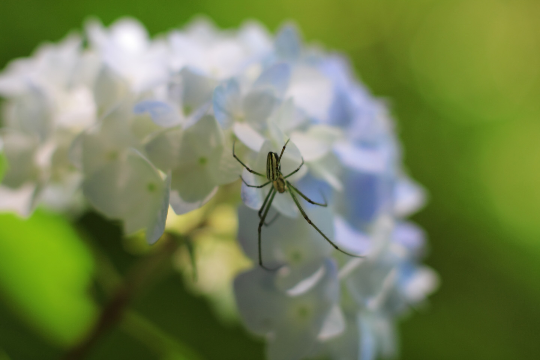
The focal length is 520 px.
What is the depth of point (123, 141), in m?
0.110
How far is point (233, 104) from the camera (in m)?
0.107
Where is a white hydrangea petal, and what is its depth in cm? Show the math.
Pixel: (285, 236)
Opposite edges: (238, 235), (333, 237)
Apparent size = √((333 − 238)² + (237 − 235)²) = 95 px
Physical size ≈ 2.0 cm
Depth = focal length × physical size / apparent size = 520 × 2.0 / 95 = 10.9 cm
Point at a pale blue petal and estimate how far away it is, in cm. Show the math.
Pixel: (159, 215)
Opposite edges: (150, 244), (169, 173)
Apparent size = √((169 − 150)² + (244 − 173)²) = 73 px
Physical size ≈ 1.4 cm
Depth = focal length × physical size / apparent size = 520 × 1.4 / 73 = 10.0 cm
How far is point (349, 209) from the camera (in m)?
0.121
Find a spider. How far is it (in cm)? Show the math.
Pixel: (281, 188)
Opposite edges: (235, 141), (353, 256)
Apparent size = √((353 − 235)² + (256 − 141)²) = 165 px
Physical size ≈ 3.3 cm
Depth = focal length × physical size / apparent size = 520 × 3.3 / 165 = 10.4 cm
